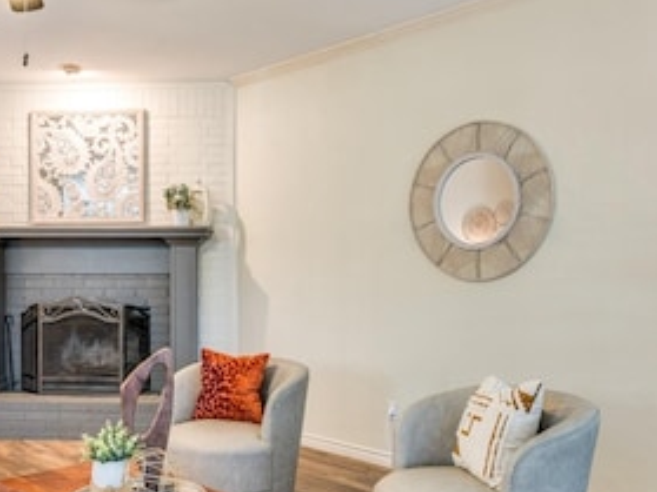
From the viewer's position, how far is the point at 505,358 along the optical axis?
3941 millimetres

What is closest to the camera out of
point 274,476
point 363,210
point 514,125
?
point 274,476

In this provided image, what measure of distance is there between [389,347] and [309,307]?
0.75 metres

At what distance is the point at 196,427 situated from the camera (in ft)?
11.5

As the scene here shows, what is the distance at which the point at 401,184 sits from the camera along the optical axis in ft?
14.8

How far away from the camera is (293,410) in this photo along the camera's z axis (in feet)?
11.4

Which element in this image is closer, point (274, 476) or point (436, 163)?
point (274, 476)

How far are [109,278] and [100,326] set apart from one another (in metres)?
0.37

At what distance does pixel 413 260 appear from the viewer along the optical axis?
4.41 meters

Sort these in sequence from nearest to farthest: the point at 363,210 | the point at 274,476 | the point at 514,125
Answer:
the point at 274,476 < the point at 514,125 < the point at 363,210

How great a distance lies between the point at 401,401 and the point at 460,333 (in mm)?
597

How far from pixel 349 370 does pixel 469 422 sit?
1.93 metres

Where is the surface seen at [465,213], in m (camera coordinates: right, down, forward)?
(0.76, -0.18, 4.20)

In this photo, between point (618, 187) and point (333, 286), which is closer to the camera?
point (618, 187)

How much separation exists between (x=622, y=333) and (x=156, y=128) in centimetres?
363

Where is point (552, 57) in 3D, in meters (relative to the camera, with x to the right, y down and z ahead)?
(1.12, -0.95, 3.82)

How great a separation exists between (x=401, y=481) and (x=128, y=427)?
105 centimetres

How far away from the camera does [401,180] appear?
4498 mm

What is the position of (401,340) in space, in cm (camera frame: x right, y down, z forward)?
(43, 58, 445)

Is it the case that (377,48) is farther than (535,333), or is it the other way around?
(377,48)

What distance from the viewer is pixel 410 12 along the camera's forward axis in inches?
167

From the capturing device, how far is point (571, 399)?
2833mm

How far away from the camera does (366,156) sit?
185 inches
